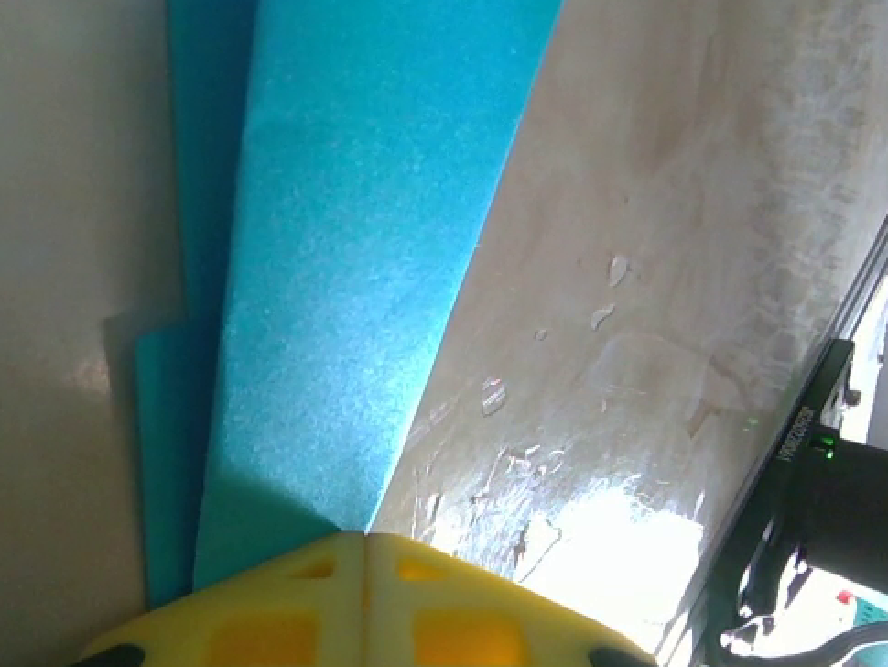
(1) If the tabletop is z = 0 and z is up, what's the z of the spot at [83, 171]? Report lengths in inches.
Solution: It's 0.0 inches up.
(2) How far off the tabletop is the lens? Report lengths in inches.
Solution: The camera is at 2.3 inches.
